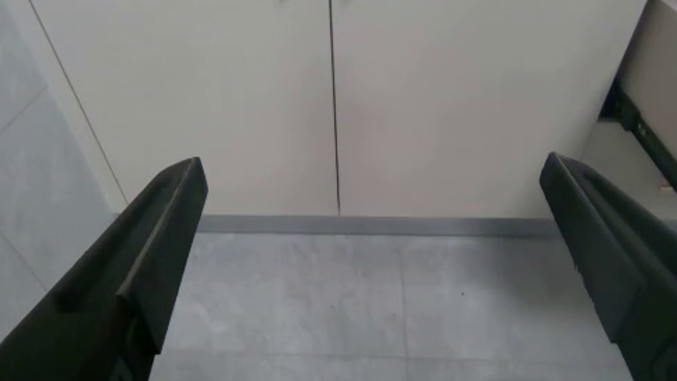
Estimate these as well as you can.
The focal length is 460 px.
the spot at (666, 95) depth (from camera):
59 cm
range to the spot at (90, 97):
72 cm
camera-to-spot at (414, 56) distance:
66 cm
